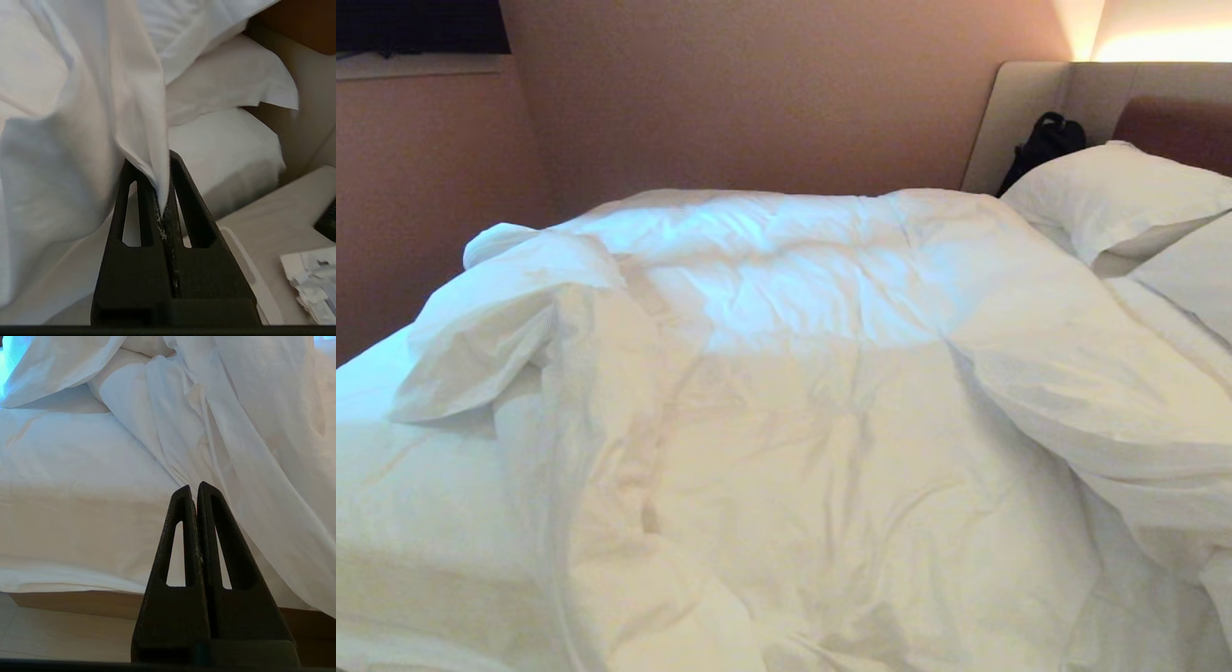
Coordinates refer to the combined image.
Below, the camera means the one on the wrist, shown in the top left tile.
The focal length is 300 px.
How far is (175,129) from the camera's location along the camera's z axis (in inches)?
22.47

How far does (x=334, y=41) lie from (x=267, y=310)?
1.711 feet

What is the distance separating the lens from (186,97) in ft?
1.874

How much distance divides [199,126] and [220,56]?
0.500 ft

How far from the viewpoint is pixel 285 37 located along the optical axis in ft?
2.282

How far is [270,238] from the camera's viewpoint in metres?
0.568

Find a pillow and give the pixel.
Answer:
[230, 84]

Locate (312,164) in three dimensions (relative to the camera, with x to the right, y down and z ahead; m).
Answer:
(0.358, -0.010, 0.794)

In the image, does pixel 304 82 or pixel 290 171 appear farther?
pixel 290 171

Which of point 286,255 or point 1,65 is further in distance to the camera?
point 286,255

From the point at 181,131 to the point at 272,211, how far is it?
0.239 metres

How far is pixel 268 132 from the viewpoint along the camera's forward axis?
0.711 metres

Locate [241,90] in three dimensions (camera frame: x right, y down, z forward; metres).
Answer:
(0.161, -0.172, 0.690)

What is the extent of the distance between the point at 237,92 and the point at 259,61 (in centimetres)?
8.4

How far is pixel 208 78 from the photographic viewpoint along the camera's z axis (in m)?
0.600

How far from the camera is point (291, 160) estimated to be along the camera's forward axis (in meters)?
0.833

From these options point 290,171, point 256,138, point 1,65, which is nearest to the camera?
point 1,65

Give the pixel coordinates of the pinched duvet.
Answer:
(94, 140)

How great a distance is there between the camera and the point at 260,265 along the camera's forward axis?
51.7cm
